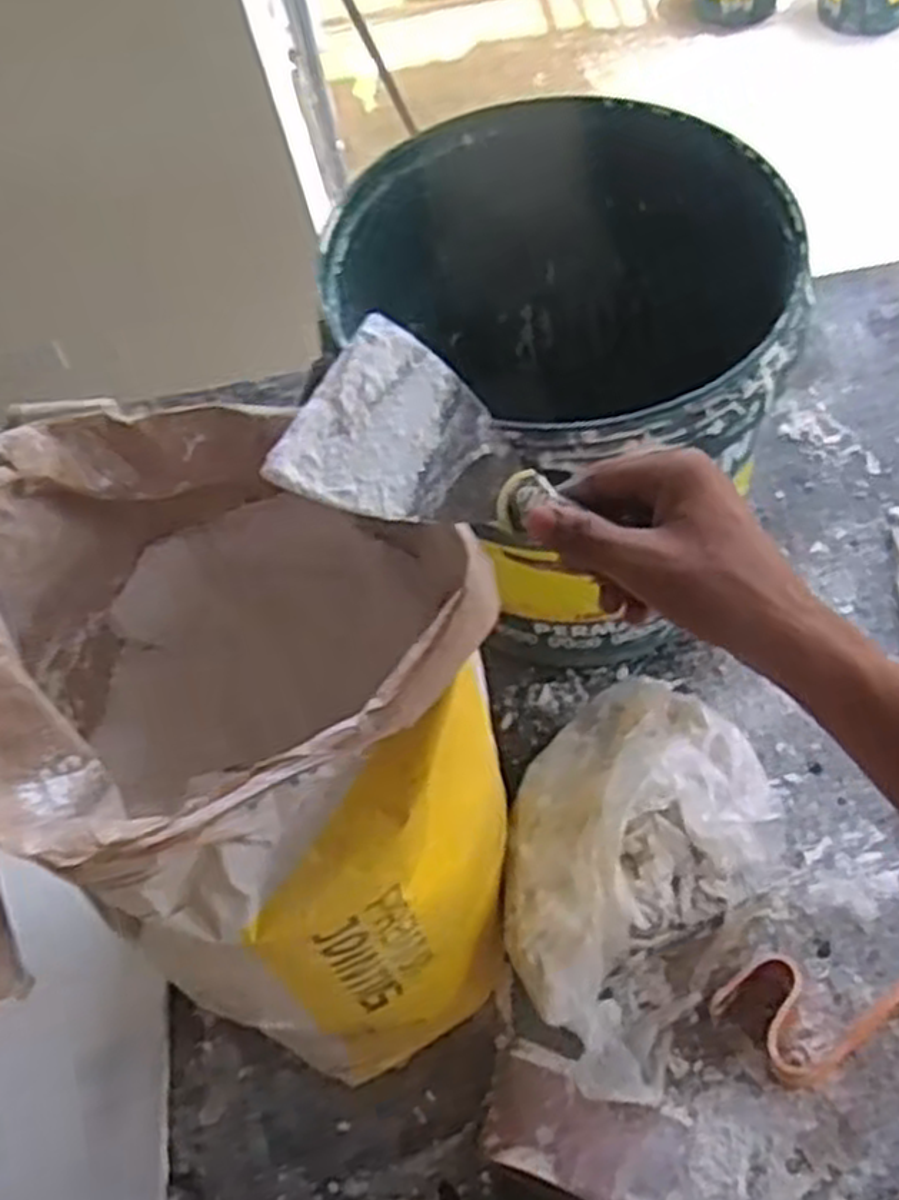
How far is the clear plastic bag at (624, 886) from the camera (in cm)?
68.9
